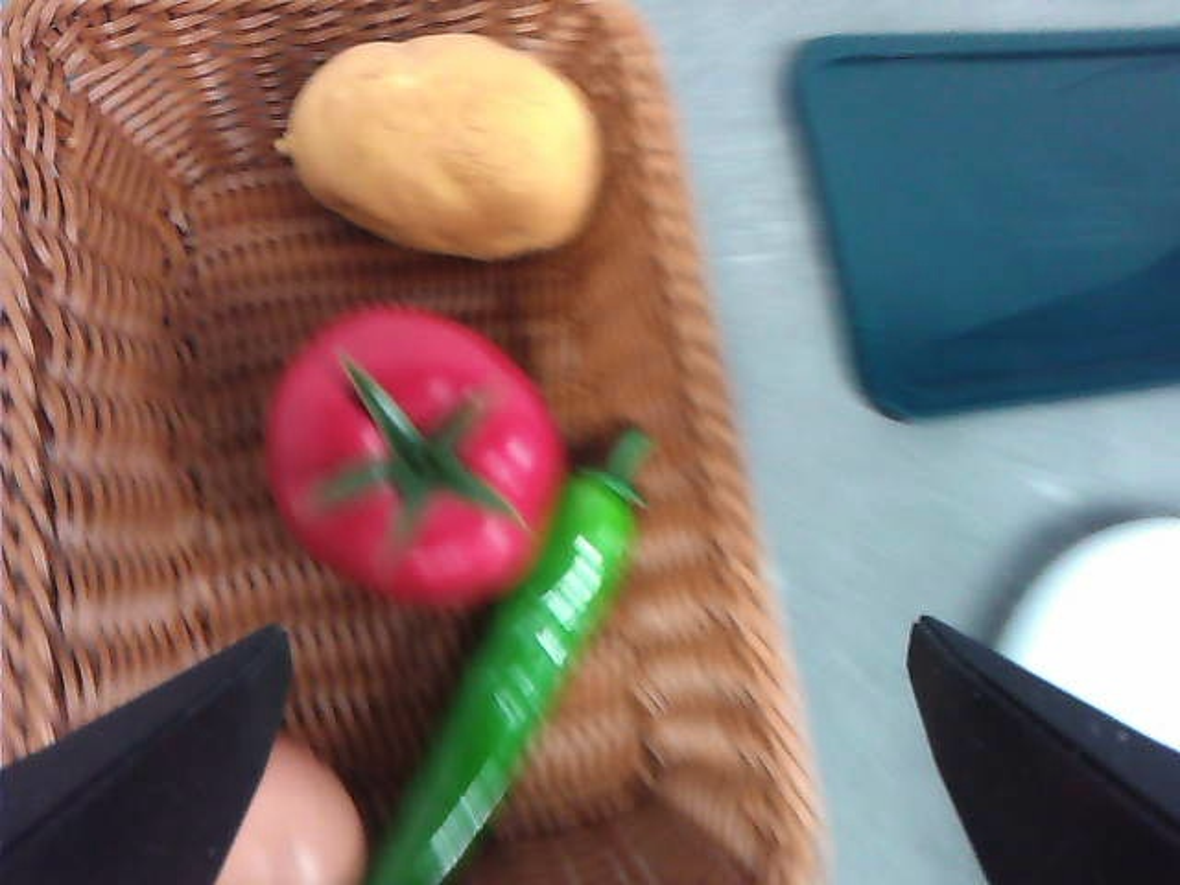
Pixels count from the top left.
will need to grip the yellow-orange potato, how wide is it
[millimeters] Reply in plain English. 66 millimetres wide.
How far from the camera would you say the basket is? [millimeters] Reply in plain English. The camera is 251 millimetres from the basket.
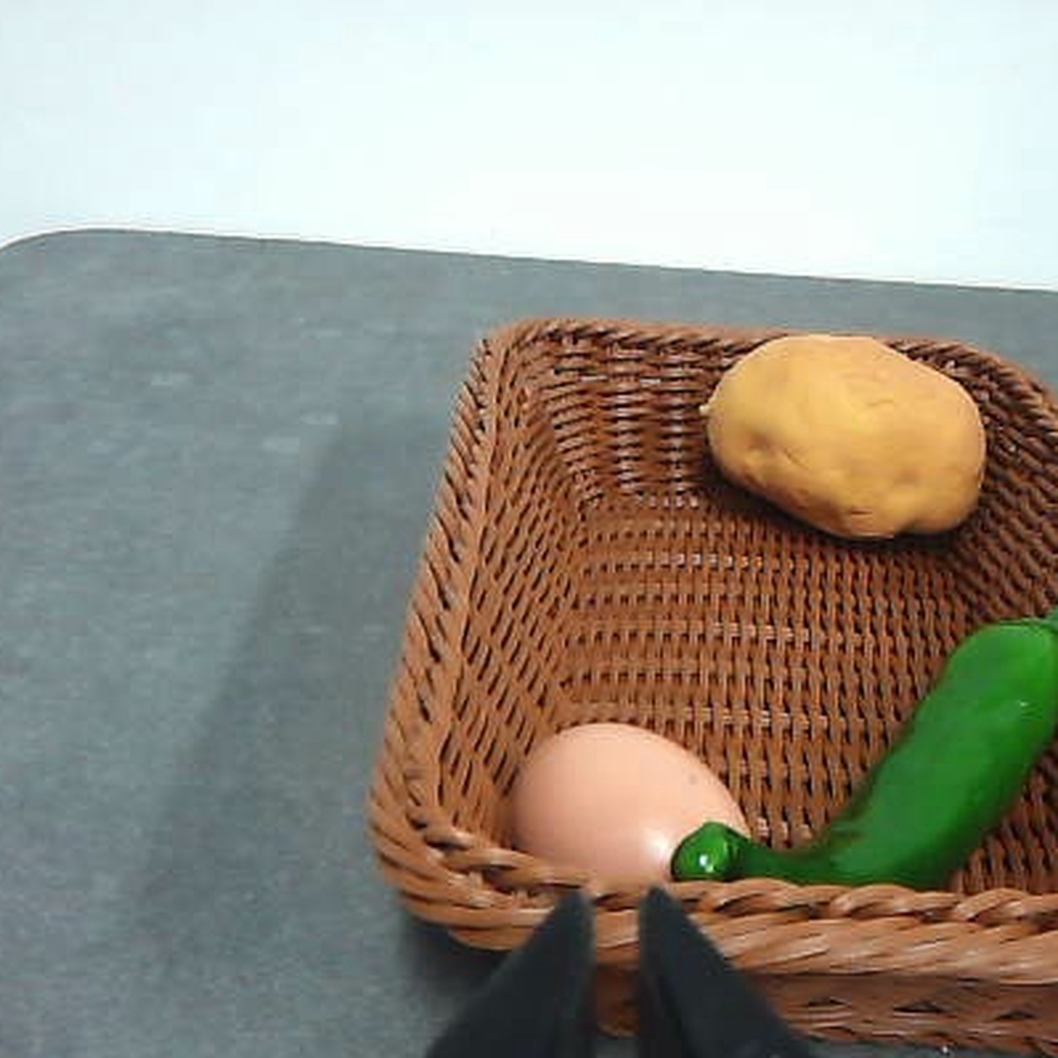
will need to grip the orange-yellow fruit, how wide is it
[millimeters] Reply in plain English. 63 millimetres wide.
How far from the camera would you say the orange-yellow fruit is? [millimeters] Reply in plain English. The camera is 377 millimetres from the orange-yellow fruit.
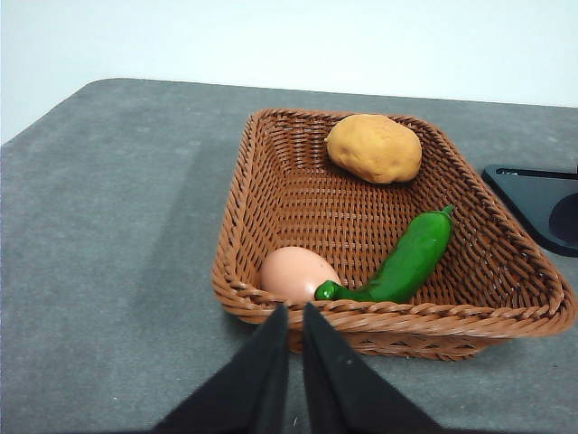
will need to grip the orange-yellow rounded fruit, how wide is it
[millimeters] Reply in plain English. 64 millimetres wide.
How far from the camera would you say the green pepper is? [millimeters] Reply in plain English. The camera is 273 millimetres from the green pepper.
